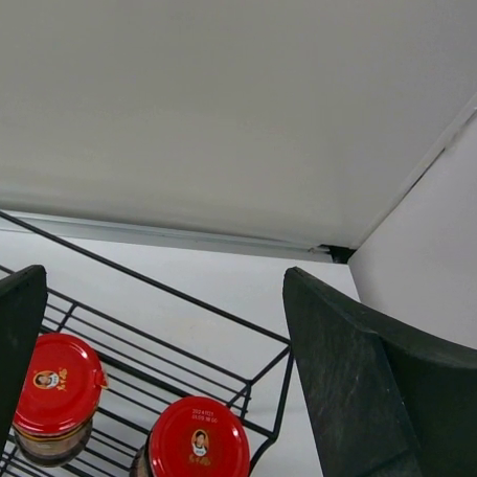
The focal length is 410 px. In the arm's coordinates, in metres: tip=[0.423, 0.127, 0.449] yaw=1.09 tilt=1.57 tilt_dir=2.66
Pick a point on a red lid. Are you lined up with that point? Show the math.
Red lid: pixel (198, 437)
Spot straight below the gripper: (111, 474)
Offset right in the picture ≈ 0.046 m
Offset up in the picture ≈ -0.018 m (as if seen from straight overhead; perspective puts the point's pixel above the landing spot)
Picture right, in the arm's axes = (cos(yaw), sin(yaw)) = (cos(1.09), sin(1.09)) = (0.462, 0.887)
Picture up, in the arm's axes = (-sin(yaw), cos(yaw)) = (-0.887, 0.462)
Move = offset right × picture right + offset up × picture up = 0.046 × (0.462, 0.887) + (-0.018) × (-0.887, 0.462) = (0.037, 0.032) m
Goal = tip + move = (0.423, 0.127) + (0.037, 0.032) = (0.460, 0.159) m
Length of the move = √(0.037² + 0.032²) = 0.049 m
Lined up (within 0.02 m)? 0.049 ≥ 0.02, so no
